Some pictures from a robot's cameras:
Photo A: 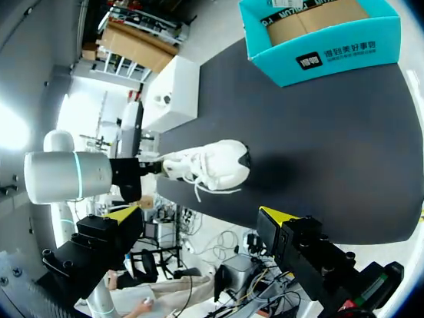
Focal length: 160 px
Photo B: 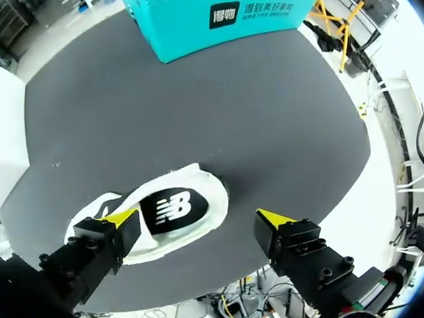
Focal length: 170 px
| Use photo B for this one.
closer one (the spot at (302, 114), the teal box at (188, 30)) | The teal box at (188, 30) |
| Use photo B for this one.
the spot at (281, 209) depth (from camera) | 26 cm |
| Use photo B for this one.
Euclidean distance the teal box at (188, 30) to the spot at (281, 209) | 33 cm |
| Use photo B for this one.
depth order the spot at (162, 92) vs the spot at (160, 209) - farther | The spot at (162, 92) |
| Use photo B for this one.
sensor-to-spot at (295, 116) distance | 28 cm |
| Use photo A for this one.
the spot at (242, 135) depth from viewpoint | 51 cm |
